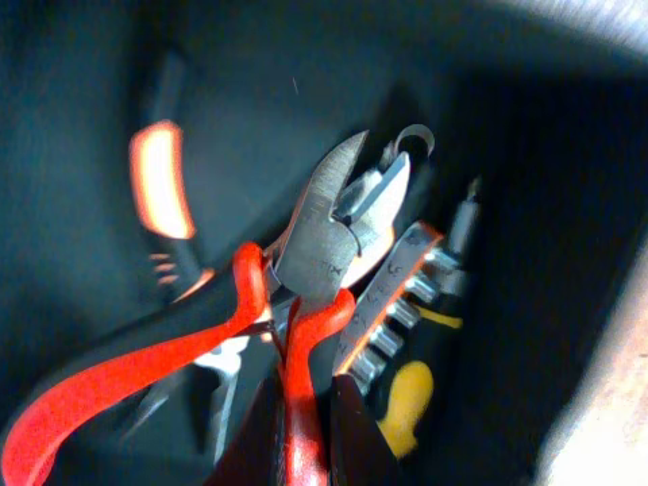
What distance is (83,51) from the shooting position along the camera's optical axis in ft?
0.495

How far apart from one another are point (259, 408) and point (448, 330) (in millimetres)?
116

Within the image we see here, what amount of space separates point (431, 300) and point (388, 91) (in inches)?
3.23

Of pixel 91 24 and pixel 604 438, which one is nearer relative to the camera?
pixel 91 24

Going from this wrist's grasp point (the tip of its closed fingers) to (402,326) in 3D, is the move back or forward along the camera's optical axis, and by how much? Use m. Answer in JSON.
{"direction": "forward", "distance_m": 0.077}

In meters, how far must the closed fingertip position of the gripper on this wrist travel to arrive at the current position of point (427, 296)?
0.086

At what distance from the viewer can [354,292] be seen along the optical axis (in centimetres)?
17.0

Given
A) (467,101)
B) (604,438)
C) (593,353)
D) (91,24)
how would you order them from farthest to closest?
(604,438) > (467,101) > (91,24) > (593,353)

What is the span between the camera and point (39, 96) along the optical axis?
5.98 inches

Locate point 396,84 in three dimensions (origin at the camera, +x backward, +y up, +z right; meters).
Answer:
(-0.168, 0.061, 0.027)

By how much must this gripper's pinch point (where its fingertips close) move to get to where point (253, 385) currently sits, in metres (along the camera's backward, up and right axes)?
(-0.093, -0.028, -0.027)

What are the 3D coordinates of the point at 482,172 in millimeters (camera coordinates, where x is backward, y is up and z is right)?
(-180, 29, 64)

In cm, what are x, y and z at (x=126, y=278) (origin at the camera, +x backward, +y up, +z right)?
(-17.4, -1.4, -8.0)

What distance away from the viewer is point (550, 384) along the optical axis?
12.8cm

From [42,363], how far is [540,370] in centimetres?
18.9

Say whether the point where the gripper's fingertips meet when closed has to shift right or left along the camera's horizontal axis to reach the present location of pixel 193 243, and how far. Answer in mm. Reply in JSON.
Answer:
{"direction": "left", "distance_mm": 48}

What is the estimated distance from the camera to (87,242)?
0.168 m

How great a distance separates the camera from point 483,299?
0.558 feet

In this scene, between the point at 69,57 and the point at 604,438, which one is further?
the point at 604,438

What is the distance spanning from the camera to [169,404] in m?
0.191

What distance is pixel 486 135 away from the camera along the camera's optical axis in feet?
0.580

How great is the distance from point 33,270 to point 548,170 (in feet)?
0.638

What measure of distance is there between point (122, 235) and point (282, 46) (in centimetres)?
9.5

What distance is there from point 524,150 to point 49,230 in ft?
0.602

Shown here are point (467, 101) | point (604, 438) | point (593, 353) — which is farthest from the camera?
point (604, 438)

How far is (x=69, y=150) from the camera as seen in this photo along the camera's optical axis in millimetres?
159
